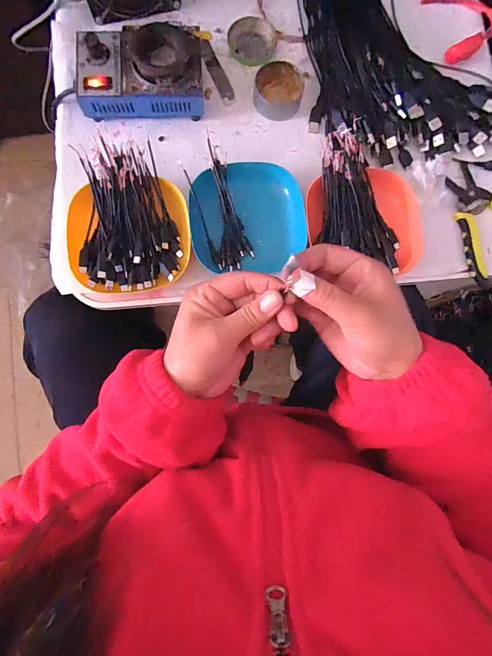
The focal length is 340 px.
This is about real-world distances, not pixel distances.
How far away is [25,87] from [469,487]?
1191 millimetres

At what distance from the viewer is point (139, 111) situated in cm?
42.4

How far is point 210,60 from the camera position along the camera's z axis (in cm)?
46.8

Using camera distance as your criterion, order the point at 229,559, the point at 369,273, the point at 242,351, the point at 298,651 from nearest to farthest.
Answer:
the point at 298,651
the point at 229,559
the point at 369,273
the point at 242,351

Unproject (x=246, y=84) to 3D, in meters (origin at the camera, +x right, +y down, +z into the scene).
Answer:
(0.000, -0.326, 0.462)

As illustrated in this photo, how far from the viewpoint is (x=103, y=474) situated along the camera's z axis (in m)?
0.271

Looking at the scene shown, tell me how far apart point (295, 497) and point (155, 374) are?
136 millimetres

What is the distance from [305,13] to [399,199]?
297mm

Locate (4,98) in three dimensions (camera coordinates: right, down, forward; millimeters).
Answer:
(-622, -590, 885)

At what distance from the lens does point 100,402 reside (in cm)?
27.3

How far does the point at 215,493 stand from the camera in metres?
0.245

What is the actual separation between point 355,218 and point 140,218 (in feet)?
0.832

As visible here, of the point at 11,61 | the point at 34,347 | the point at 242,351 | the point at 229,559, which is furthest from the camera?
the point at 11,61

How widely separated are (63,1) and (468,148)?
0.579 m

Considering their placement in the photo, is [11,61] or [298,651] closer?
[298,651]

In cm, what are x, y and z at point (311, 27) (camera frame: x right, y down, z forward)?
(8.8, -40.9, 46.9)

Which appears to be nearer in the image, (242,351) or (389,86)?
(242,351)

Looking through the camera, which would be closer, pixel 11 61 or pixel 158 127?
pixel 158 127

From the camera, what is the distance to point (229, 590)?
189 mm

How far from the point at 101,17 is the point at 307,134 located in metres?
0.311

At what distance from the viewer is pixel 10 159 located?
104.1 cm

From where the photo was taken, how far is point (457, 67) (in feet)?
1.560

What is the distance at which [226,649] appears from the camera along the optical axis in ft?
0.553
